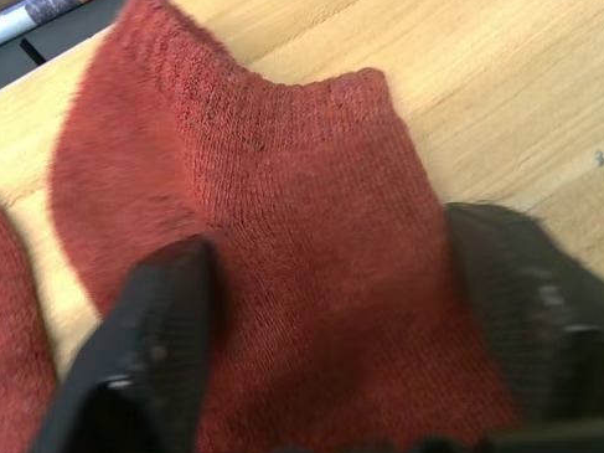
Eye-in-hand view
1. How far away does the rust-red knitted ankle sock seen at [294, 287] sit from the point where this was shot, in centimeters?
~9.3 centimeters.
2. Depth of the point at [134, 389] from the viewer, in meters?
~0.065 meters.
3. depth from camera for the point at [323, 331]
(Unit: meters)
~0.091 meters.
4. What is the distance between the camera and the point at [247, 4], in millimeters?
~137 millimeters.
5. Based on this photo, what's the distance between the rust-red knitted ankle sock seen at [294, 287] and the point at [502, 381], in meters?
~0.039 meters.
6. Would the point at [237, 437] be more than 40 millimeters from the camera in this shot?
Yes.
